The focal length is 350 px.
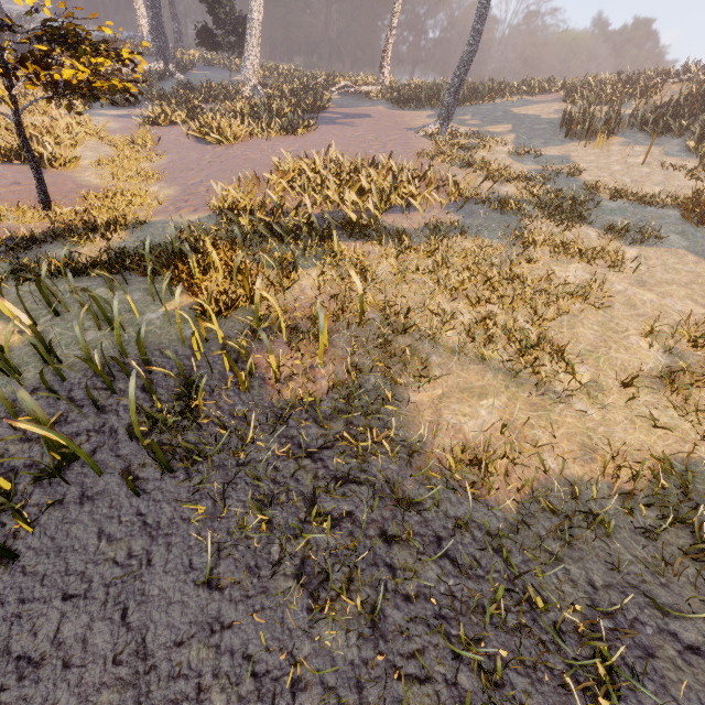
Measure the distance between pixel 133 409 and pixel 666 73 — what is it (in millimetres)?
33157

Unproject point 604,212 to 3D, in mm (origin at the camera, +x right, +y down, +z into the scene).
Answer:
(7230, -4034, 10125)

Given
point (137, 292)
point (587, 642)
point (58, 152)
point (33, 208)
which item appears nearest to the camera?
point (587, 642)

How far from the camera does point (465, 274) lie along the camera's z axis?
303 inches

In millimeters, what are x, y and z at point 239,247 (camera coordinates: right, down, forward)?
(-2738, -2551, 8547)

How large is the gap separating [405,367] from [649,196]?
1014cm

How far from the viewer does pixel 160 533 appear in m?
3.54

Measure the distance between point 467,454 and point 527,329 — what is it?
313 cm

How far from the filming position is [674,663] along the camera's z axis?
282cm

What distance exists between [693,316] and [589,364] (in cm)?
272

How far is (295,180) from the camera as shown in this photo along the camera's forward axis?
36.7ft

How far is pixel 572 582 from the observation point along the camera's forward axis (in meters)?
3.26

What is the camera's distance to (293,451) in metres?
4.30

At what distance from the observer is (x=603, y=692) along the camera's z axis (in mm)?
2607

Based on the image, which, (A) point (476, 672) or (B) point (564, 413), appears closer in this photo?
(A) point (476, 672)

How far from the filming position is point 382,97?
2656cm

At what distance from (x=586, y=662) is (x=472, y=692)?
0.89 metres

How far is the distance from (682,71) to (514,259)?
26.7 metres

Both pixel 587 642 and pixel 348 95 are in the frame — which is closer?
pixel 587 642

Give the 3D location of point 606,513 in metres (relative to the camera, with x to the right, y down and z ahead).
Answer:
(2.69, 1.71, 3.73)

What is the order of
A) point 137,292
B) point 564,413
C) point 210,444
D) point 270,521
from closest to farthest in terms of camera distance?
1. point 270,521
2. point 210,444
3. point 564,413
4. point 137,292

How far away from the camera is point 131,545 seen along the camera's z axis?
345 cm

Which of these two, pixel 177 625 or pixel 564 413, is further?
pixel 564 413
